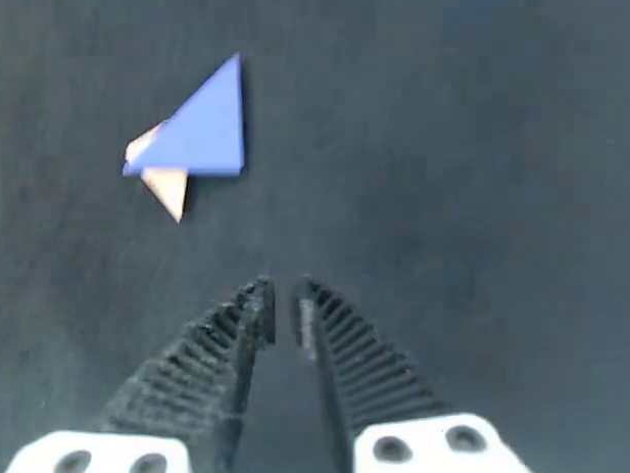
estimated depth of the spot at (546, 126): 232 mm
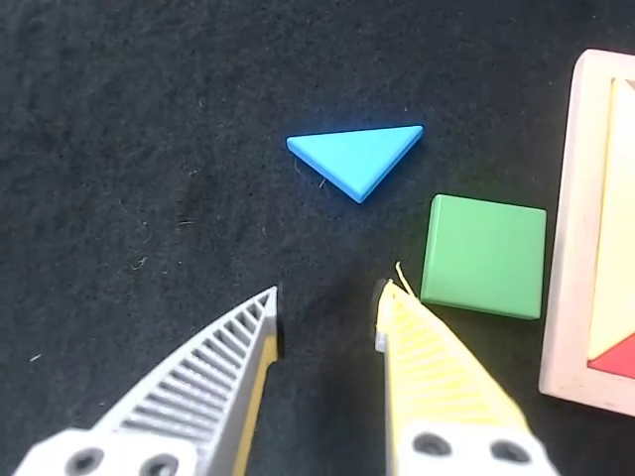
estimated depth of the spot at (566, 253): 142 mm
